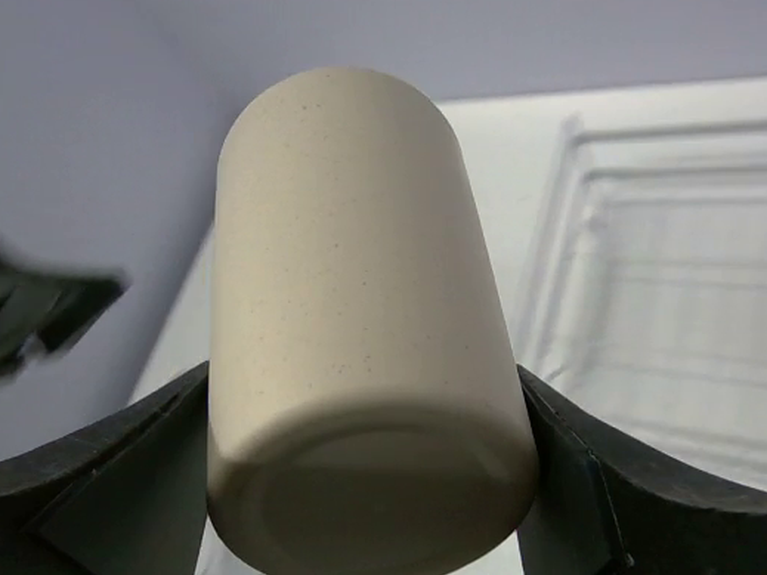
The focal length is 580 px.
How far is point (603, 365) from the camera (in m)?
0.520
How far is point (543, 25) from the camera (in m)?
0.605
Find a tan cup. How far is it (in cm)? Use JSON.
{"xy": [376, 460], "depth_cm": 10.0}
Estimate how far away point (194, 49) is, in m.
0.876
